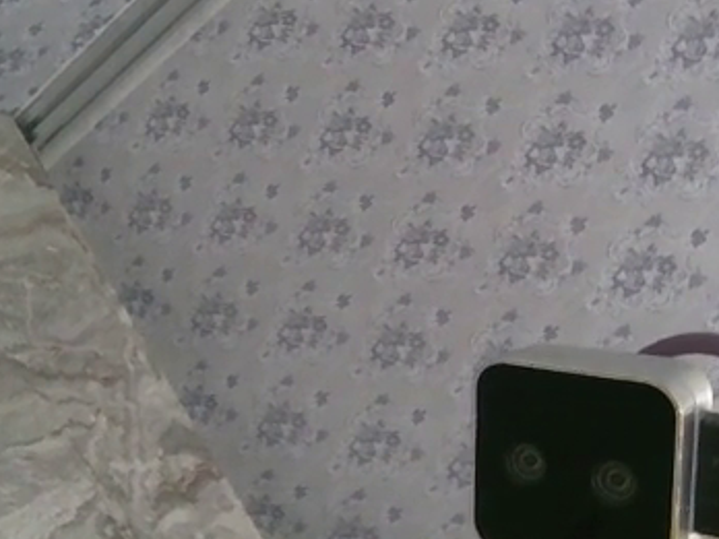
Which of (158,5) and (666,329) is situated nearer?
(666,329)

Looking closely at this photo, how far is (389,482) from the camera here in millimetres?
688

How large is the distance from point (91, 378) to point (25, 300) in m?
0.074

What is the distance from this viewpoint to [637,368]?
6.18 inches

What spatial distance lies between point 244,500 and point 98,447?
0.213 meters

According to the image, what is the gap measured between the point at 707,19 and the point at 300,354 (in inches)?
16.32

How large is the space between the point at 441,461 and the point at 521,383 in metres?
0.530

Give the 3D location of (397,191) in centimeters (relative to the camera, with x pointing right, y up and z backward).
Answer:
(3.1, 6.5, -67.9)

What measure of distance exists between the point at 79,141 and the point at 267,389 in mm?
302

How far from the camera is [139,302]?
2.499 feet

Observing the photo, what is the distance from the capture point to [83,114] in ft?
2.496

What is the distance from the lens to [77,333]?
609 millimetres

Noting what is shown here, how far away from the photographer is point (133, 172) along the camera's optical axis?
0.760 metres

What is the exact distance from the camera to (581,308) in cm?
63.4

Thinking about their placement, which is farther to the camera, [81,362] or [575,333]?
[575,333]

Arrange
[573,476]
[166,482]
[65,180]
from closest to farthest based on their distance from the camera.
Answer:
1. [573,476]
2. [166,482]
3. [65,180]

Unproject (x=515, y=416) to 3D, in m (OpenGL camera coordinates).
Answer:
(0.031, -0.029, -0.163)

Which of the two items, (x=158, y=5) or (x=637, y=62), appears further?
(x=158, y=5)

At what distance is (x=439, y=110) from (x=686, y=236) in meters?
0.215

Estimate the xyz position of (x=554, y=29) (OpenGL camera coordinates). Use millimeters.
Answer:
(151, 185, -635)

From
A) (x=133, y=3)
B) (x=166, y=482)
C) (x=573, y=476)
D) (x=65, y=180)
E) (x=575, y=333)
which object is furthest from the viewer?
(x=65, y=180)

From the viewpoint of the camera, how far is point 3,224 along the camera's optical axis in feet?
2.006

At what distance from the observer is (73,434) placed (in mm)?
540
